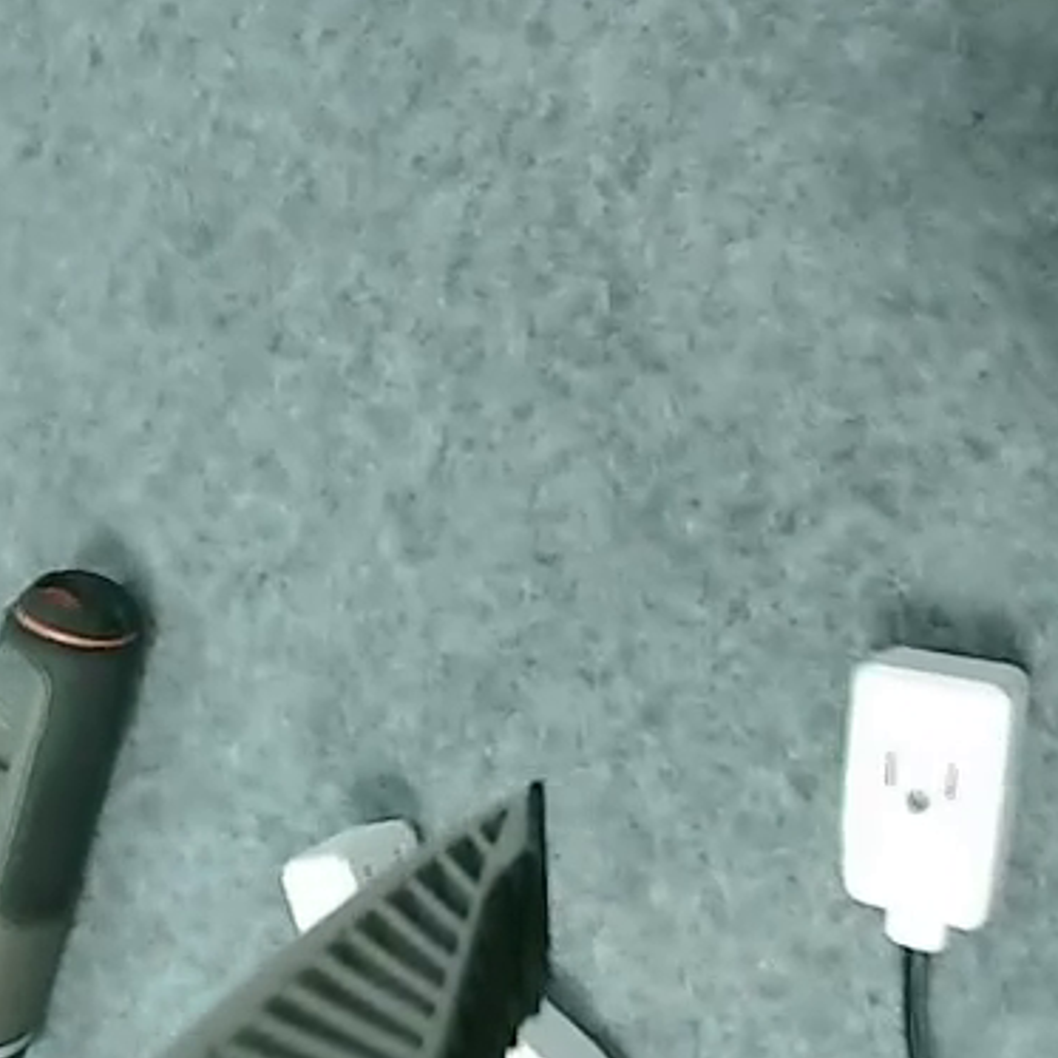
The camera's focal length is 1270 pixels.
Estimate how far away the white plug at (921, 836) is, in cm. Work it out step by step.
Actual span ≈ 5.9 cm
Endpoints: (908, 947), (944, 654)
Span in the image = √((944 − 908)² + (947 − 654)²) = 295 px
Distance from the camera = focal length × actual span ÷ span in the image = 1270 × 5.9 ÷ 295 = 25.4 cm
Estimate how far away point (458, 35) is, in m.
0.296
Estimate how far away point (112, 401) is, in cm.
36.4
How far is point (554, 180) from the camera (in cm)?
28.8
